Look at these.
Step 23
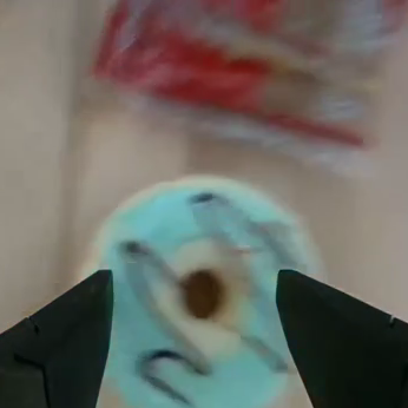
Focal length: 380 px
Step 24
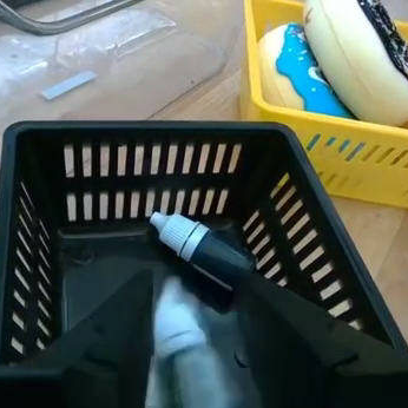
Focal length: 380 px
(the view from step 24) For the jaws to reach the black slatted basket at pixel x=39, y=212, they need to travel 2.2 inches to the left, 0.3 inches up and 1.7 inches forward.
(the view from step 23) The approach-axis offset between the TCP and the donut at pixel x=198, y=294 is 0.4 inches.
